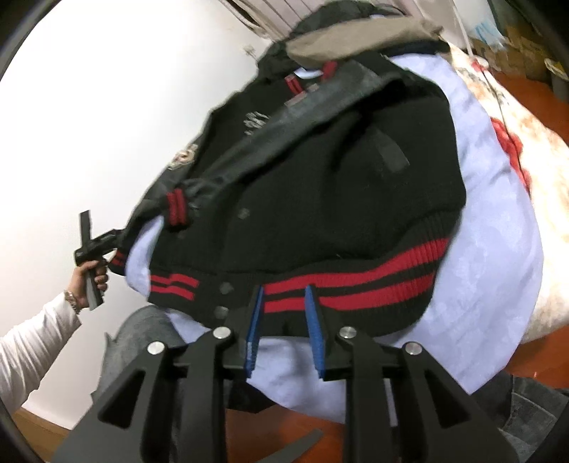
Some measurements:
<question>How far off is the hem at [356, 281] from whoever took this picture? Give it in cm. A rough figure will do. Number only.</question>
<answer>14</answer>
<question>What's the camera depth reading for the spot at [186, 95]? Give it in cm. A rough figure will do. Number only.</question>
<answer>85</answer>
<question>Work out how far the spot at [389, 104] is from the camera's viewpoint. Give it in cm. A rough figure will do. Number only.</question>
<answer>23</answer>
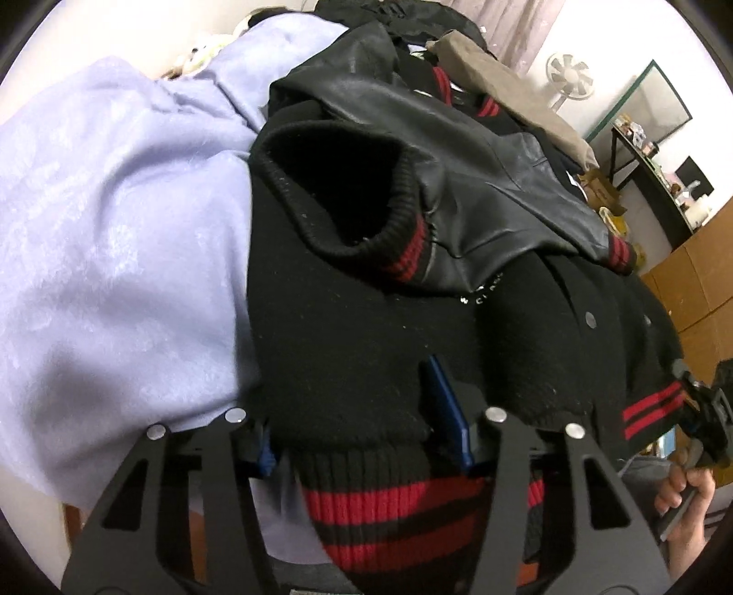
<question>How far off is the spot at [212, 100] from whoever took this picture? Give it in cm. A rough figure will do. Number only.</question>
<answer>18</answer>
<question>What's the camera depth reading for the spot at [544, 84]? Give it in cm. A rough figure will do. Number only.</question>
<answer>117</answer>
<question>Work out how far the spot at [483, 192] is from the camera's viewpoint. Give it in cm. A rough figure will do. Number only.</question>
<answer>22</answer>
